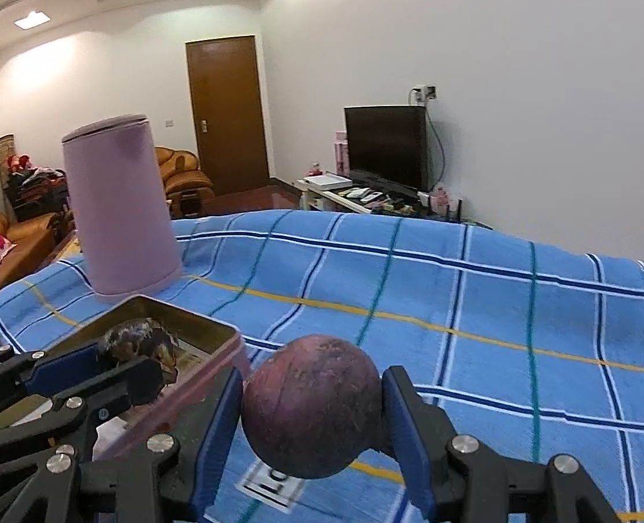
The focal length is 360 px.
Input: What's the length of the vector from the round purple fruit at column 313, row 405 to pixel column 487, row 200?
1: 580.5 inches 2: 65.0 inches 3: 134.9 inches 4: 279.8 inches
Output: 2: 65.0 inches
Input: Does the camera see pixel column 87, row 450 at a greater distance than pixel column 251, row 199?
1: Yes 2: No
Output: 2: No
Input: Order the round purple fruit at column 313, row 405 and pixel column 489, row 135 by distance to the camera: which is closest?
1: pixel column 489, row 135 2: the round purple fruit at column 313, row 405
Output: 2: the round purple fruit at column 313, row 405
